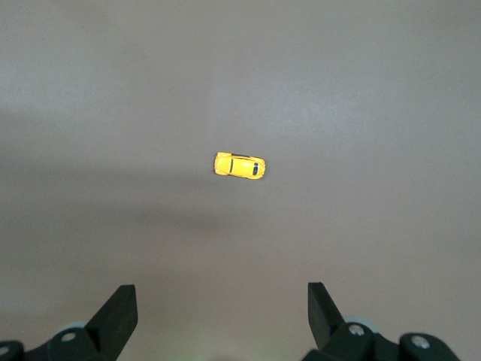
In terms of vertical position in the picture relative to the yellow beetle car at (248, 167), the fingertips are further down.
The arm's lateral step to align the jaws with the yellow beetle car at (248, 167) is 3 cm right.
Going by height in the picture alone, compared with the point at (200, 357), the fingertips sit higher.
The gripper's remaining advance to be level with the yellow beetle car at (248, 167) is 43 cm.
